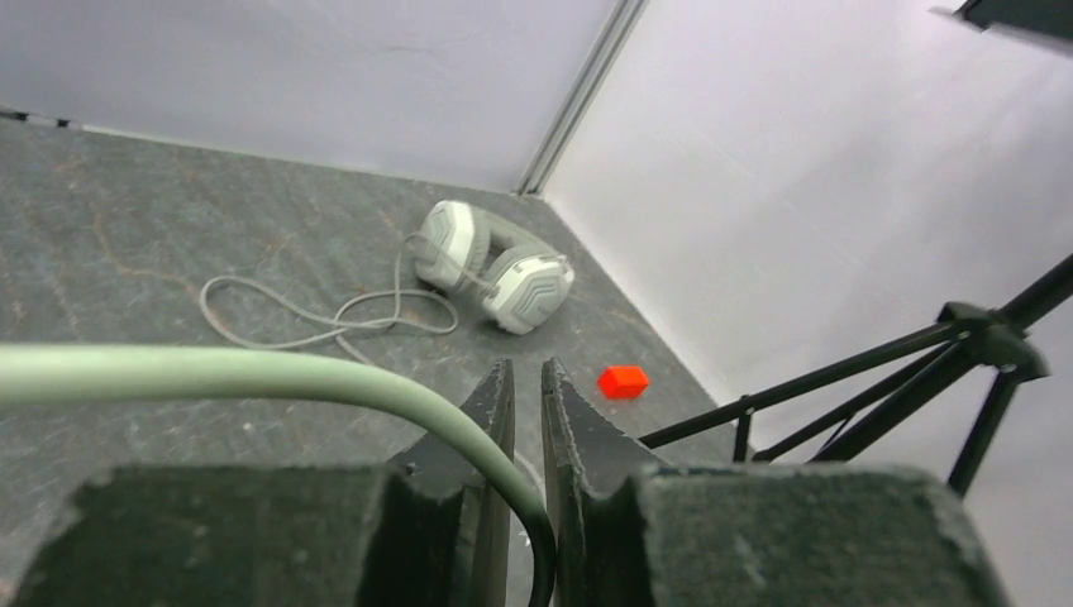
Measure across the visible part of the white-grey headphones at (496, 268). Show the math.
Actual span ~ 16.4 cm
Edges: (423, 224), (558, 306)
Apparent span = sqrt((558 - 423)**2 + (306 - 224)**2) = 158 px
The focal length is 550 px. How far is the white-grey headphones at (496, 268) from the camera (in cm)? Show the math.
Depth = focal length * actual span / apparent span = 550 * 16.4 / 158 = 57.1 cm
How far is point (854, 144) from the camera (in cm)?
61.5
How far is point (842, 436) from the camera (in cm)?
43.5
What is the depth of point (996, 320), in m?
0.352
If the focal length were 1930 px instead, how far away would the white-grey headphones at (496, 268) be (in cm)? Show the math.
Depth = focal length * actual span / apparent span = 1930 * 16.4 / 158 = 200.3 cm
